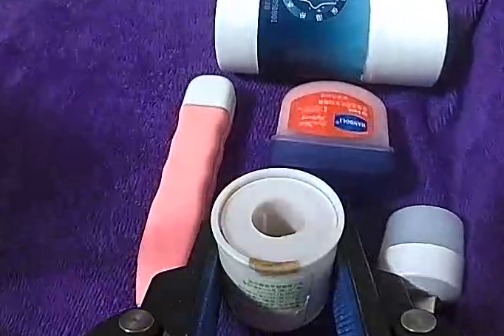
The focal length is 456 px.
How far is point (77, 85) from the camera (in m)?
0.17
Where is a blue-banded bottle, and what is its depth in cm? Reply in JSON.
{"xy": [332, 30], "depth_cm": 13.8}
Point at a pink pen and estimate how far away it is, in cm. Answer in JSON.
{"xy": [188, 178], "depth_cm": 12.8}
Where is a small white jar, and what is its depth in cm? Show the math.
Pixel: (278, 245)
Opposite edges: (220, 261), (342, 236)
Size in the image = √((342 − 220)² + (261 − 236)²) = 125 px
True size ≈ 2.7 cm
Distance = focal length × true size ÷ size in the image = 456 × 2.7 ÷ 125 = 9.8 cm
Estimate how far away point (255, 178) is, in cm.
10.9
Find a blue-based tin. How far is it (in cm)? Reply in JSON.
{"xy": [333, 127], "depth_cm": 12.8}
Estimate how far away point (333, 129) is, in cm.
12.7
